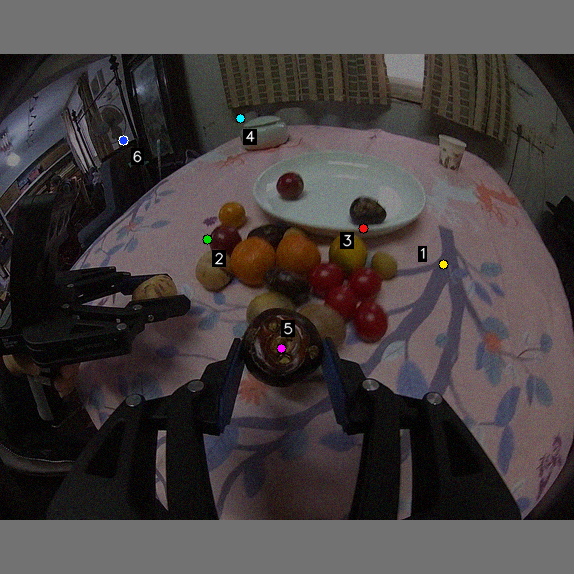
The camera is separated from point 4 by 109.1 centimeters.
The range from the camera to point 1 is 20.8 centimeters.
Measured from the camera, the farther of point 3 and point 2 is point 2.
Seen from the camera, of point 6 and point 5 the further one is point 6.
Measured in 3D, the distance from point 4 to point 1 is 146.3 centimeters.
